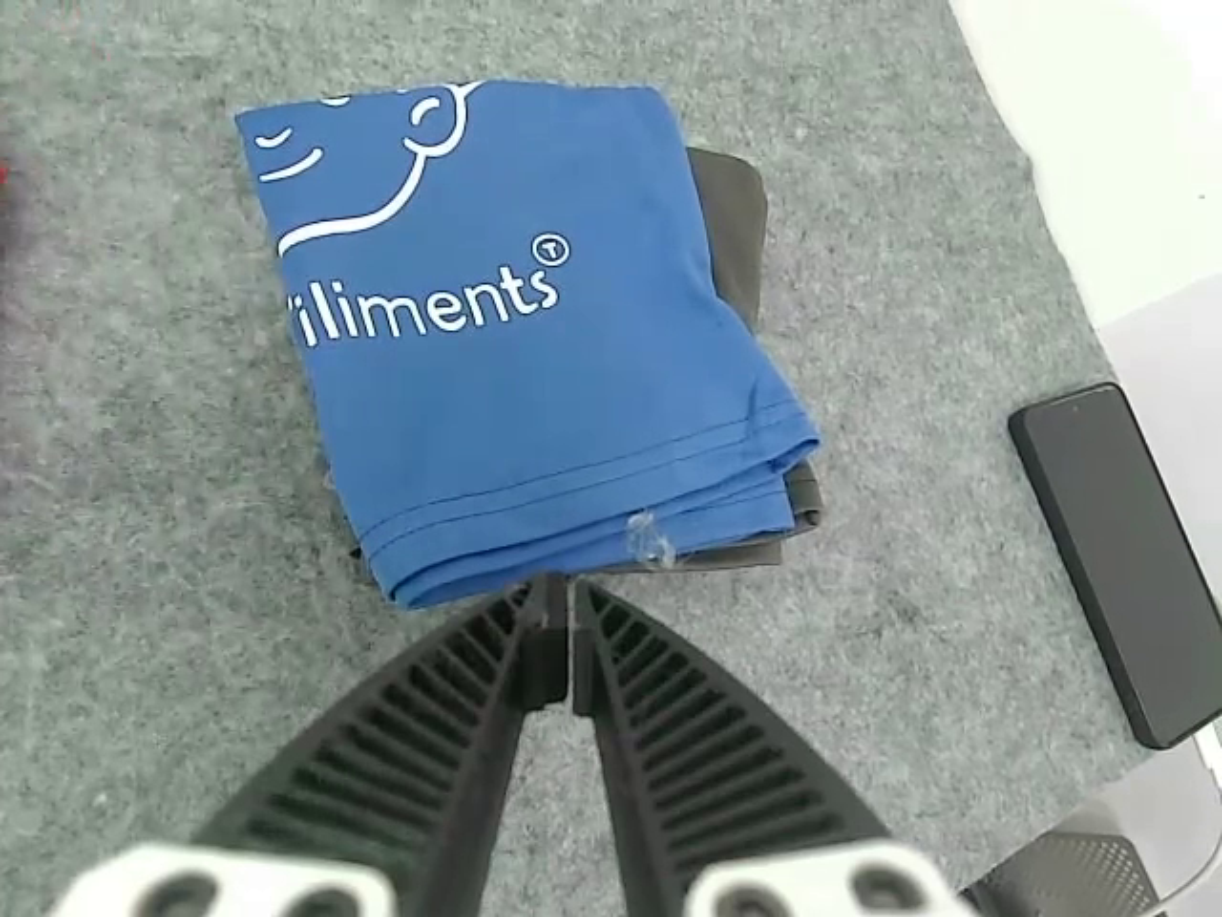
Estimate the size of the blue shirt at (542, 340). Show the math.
Physical span ≈ 16.8 cm
Endpoints: (475, 82), (601, 565)
Span in the image = sqrt((601 - 475)^2 + (565 - 82)^2) = 499 px
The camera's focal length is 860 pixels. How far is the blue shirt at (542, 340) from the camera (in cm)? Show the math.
Depth = focal length * physical span / span in the image = 860 * 16.8 / 499 = 29.0 cm
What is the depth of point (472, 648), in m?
0.12
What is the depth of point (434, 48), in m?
0.33
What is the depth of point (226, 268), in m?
0.28
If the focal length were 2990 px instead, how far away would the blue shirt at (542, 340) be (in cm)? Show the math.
Depth = focal length * physical span / span in the image = 2990 * 16.8 / 499 = 100.7 cm
